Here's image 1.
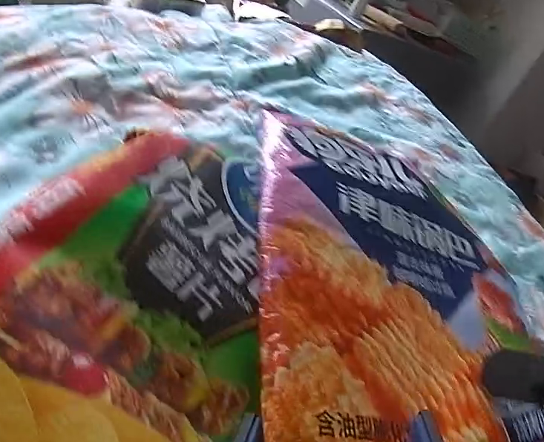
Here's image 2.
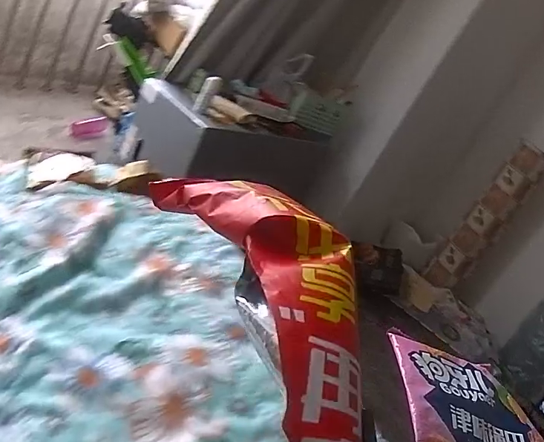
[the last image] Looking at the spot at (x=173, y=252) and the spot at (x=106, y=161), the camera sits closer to the spot at (x=173, y=252).
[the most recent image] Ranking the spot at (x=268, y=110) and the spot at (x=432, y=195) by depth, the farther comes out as the spot at (x=432, y=195).
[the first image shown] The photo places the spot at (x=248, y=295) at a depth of 5.9 inches.
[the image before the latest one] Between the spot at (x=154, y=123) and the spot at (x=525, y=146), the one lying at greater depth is the spot at (x=525, y=146).
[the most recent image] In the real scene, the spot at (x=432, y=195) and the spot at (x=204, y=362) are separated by 72.9 inches, point to point.
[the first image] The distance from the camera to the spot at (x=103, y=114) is 10.3 inches.
